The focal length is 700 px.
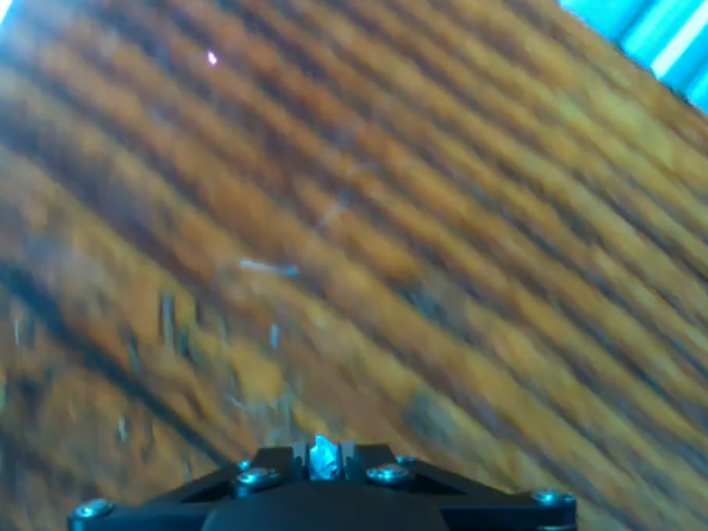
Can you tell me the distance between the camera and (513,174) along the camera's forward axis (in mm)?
345

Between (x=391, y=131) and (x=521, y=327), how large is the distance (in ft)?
0.383

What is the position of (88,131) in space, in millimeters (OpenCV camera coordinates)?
(-130, -66, 344)

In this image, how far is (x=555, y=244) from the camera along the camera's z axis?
350 mm

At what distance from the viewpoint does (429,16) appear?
1.099 feet

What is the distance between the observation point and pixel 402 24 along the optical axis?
336mm

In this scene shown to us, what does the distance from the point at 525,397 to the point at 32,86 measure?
289 millimetres

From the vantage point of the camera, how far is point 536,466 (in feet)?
1.199

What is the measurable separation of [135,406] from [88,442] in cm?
3.2

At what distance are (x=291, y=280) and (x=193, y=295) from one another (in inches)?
1.99

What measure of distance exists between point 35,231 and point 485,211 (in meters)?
0.224

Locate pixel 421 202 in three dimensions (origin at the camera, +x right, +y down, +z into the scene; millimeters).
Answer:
(33, -31, 347)

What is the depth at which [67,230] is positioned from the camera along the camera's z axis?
0.350 m

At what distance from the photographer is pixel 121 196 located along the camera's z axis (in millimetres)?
348

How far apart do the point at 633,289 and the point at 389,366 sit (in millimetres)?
126

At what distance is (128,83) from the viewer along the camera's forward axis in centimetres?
34.1

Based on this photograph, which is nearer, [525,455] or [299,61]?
[299,61]

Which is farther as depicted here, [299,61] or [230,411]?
[230,411]

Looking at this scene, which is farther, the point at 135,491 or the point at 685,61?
the point at 135,491

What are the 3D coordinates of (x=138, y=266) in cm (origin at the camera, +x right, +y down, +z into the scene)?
(-10.8, 0.0, 35.2)

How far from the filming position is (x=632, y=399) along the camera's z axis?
1.182 feet
